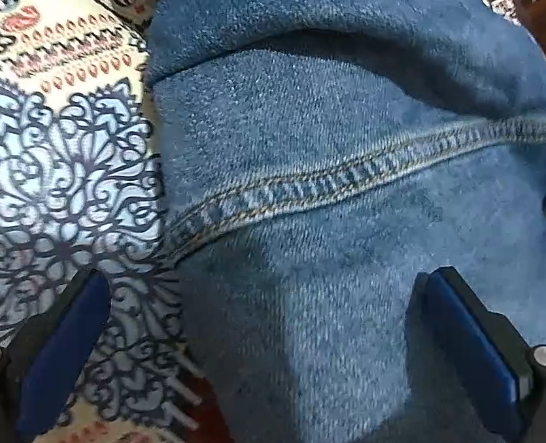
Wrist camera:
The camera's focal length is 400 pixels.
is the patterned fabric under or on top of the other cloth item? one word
under
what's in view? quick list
denim garment, patterned fabric, gripper fingers
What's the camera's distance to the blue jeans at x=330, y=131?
11.1 cm
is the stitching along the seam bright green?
no, it's tan
